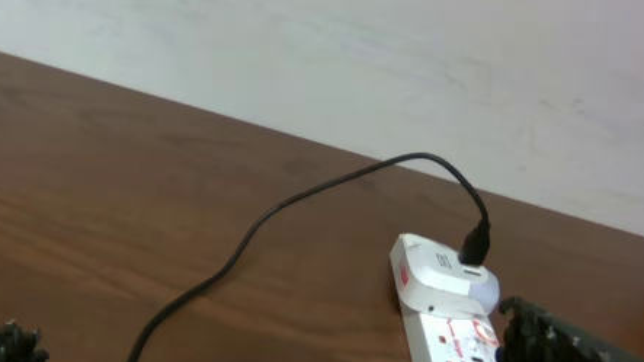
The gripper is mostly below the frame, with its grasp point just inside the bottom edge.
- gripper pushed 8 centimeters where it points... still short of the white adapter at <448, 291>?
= yep
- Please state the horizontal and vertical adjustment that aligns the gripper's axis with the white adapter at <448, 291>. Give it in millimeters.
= right 134, down 130
